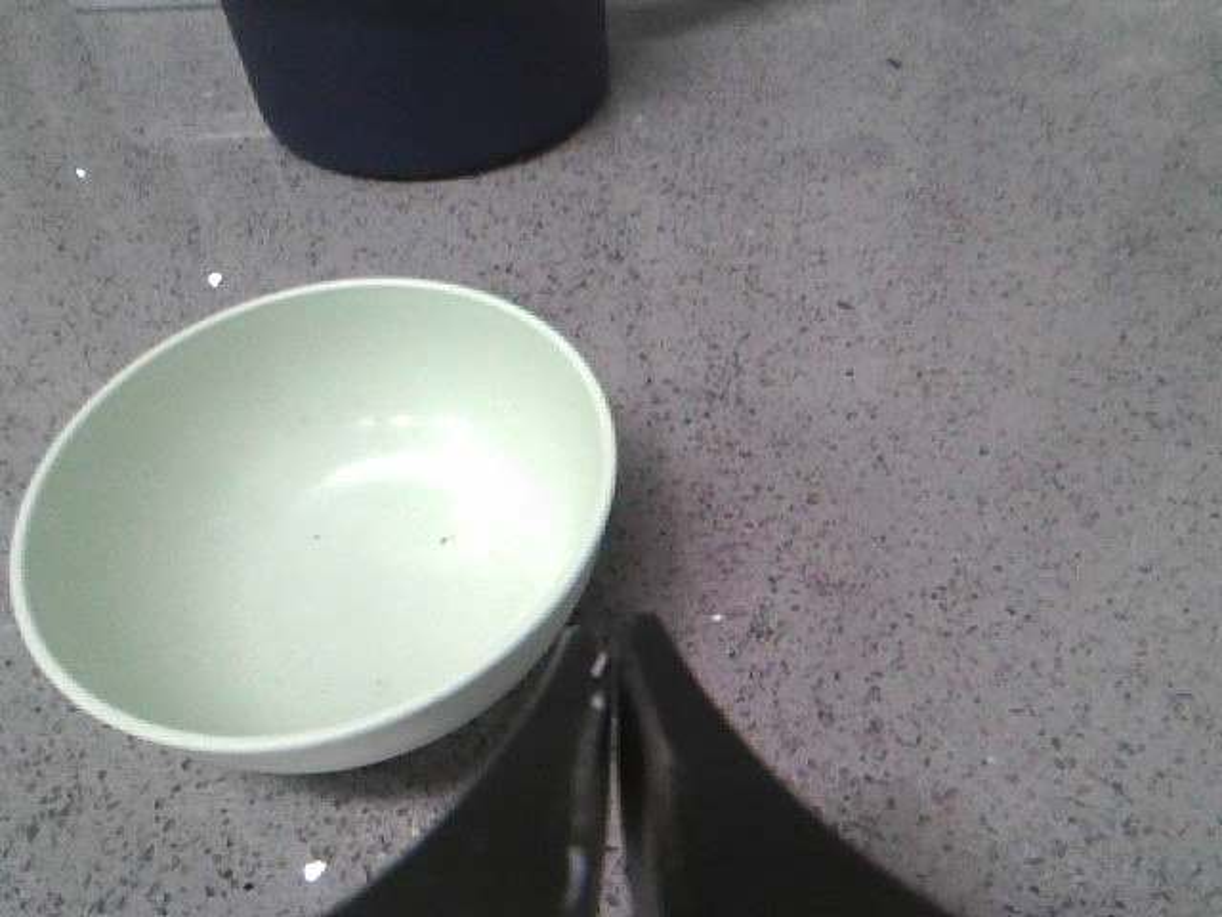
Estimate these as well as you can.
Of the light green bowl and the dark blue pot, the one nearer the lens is the light green bowl.
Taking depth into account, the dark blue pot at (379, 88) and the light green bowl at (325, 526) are 0.18 meters apart.
